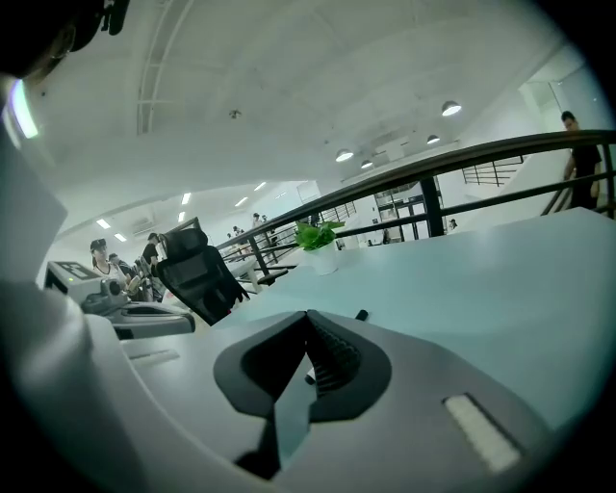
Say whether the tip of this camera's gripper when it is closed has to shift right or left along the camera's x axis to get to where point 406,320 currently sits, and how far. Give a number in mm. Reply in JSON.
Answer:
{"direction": "right", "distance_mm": 164}

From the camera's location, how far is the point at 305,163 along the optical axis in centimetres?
445.6

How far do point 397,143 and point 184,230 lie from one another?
21.223 feet

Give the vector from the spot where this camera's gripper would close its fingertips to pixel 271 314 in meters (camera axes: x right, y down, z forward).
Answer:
(-0.087, 0.136, 0.242)

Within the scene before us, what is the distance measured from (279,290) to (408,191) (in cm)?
702.9

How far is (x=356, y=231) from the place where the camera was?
2.608 feet

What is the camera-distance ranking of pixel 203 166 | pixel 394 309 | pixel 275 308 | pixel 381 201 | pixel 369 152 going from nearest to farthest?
1. pixel 394 309
2. pixel 275 308
3. pixel 203 166
4. pixel 369 152
5. pixel 381 201

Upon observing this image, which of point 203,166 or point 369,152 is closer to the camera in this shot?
point 203,166

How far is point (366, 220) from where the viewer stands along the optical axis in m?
6.370

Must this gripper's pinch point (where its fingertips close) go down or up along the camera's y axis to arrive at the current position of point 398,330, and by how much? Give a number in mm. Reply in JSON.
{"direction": "down", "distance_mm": 83}

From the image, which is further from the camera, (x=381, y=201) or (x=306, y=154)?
(x=381, y=201)

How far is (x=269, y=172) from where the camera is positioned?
364.3 cm

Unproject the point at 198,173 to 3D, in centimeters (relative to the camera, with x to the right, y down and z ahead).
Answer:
(-213.8, -131.1, 231.4)

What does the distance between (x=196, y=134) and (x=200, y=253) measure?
281.6cm

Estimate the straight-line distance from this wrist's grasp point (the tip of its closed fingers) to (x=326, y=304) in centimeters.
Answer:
23.6

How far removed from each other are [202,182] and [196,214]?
3.034 m

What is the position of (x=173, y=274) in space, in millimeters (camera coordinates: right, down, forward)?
(-708, 178, 599)

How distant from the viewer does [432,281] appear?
0.242 meters

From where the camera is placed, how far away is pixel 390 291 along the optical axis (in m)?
0.277

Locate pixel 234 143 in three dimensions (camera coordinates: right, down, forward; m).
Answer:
(-1.619, -2.122, 2.657)

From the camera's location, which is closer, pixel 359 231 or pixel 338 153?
pixel 359 231

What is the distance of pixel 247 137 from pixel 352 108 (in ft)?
9.356

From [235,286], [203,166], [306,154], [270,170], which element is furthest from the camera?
[306,154]

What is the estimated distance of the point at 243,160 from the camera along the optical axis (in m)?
2.973

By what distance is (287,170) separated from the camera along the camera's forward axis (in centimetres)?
406.4

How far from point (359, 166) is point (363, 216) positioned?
2.298 m

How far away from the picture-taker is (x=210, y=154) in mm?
2372
